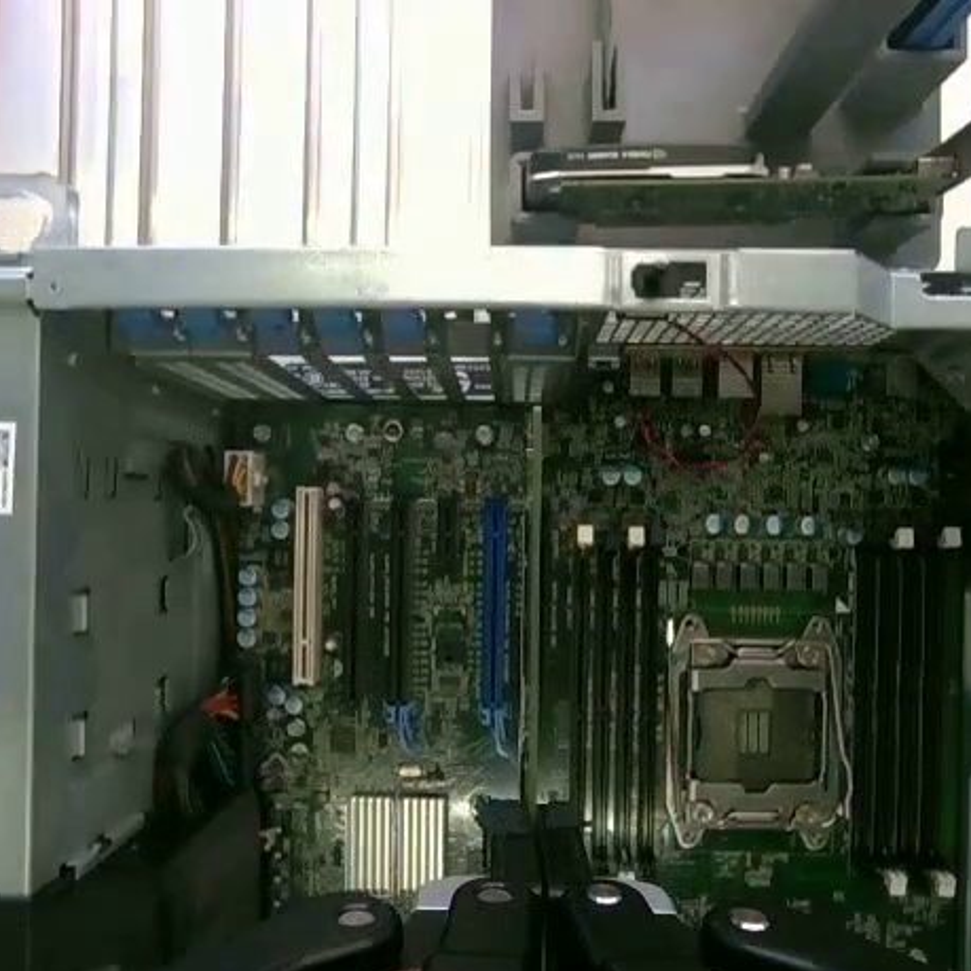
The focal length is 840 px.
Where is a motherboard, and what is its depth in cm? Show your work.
Pixel: (656, 601)
Opposite edges: (238, 652), (957, 659)
Apparent size = sqrt((957 - 238)^2 + (659 - 652)^2) = 719 px
True size: about 32.0 cm
Depth = focal length * true size / apparent size = 840 * 32.0 / 719 = 37.4 cm
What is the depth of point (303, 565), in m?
0.360
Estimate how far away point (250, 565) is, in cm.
37.5
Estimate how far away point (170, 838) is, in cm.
28.3
